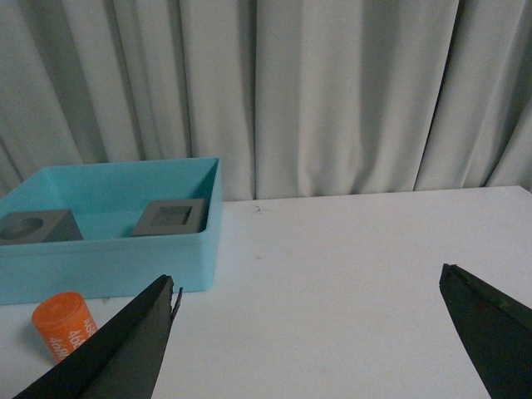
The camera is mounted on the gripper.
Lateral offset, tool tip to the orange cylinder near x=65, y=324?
20.3 cm left
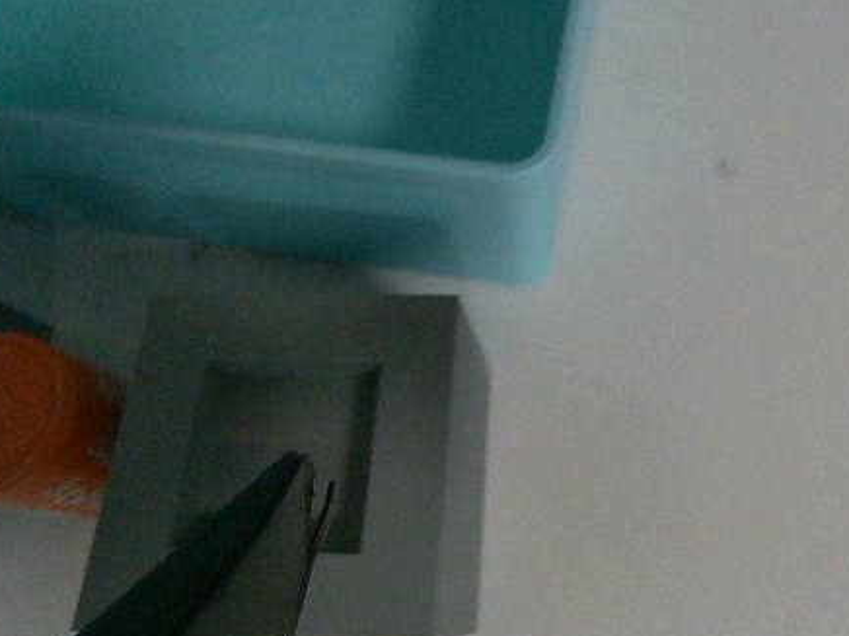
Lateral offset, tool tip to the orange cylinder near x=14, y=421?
14.9 cm left
